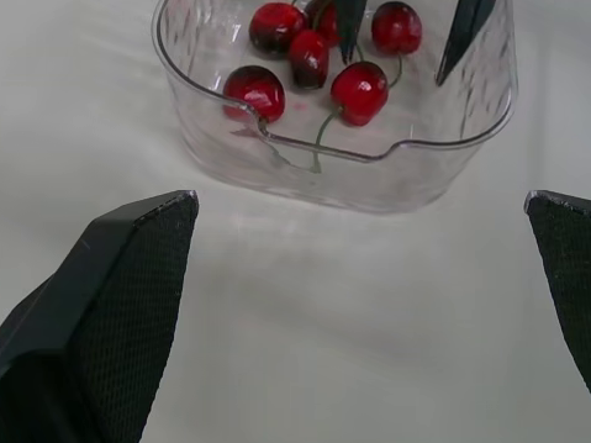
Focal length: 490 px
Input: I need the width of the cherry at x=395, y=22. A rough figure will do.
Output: 1 inch
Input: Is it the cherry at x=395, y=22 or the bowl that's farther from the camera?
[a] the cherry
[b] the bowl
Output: [a]
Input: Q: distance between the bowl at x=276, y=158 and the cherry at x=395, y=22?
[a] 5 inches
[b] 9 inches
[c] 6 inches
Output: [a]
